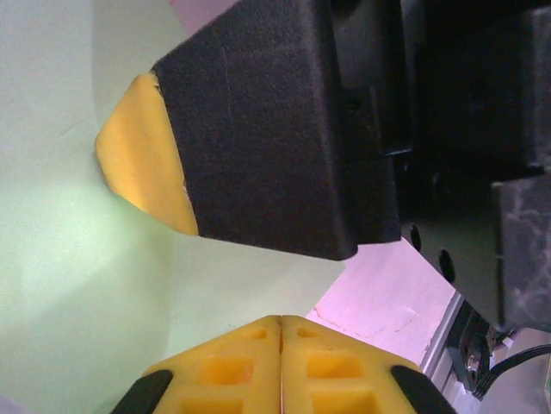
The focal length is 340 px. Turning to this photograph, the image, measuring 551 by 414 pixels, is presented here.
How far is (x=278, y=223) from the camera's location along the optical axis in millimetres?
69

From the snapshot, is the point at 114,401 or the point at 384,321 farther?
the point at 384,321

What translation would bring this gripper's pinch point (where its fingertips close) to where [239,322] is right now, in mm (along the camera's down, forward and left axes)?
(10, 37, 16)

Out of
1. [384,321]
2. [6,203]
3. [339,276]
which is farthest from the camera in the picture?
[384,321]

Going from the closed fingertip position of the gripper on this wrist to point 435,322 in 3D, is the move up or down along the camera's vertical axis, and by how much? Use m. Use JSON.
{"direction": "down", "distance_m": 0.052}

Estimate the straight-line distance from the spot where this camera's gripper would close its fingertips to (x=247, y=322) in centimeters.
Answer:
4.3

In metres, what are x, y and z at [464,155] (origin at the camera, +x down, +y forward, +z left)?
(-0.009, 0.056, -0.032)

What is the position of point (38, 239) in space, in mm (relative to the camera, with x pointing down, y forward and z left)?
(8, 86, 61)

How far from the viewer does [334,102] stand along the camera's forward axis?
61 mm

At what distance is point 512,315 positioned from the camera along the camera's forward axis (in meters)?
0.052

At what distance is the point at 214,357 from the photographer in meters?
0.071

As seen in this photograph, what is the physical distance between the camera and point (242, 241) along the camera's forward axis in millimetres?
73

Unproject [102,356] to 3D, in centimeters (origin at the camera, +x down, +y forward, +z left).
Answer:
(4.4, 9.8, 5.1)

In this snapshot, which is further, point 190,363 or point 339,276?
point 339,276

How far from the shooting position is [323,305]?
16.4cm

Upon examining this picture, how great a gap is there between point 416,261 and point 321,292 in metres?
0.098

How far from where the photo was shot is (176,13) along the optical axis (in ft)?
0.356

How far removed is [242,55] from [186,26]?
6.3 cm

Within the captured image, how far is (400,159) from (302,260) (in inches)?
3.40

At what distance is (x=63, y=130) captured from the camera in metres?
0.089

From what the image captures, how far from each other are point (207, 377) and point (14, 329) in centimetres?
5.4

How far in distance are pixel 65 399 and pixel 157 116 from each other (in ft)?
0.271

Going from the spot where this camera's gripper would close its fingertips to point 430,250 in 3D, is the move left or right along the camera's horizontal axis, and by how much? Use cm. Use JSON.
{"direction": "right", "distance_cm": 3.1}

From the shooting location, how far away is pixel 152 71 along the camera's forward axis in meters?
0.067

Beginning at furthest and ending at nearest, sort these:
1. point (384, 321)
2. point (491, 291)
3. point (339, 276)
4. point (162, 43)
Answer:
point (384, 321)
point (339, 276)
point (162, 43)
point (491, 291)

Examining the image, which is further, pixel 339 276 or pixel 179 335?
pixel 339 276

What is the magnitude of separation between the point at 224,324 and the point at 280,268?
33 mm
